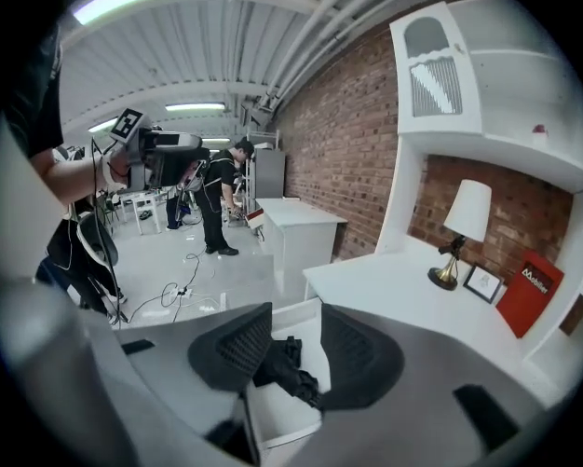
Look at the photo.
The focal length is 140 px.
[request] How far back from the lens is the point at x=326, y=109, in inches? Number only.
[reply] 46.3
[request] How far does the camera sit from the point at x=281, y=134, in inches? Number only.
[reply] 97.0
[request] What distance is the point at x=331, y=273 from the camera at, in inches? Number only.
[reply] 17.1
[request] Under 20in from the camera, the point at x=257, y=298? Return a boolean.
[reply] False
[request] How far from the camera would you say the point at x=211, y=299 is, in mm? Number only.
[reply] 1117
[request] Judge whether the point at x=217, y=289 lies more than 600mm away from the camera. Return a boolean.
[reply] True
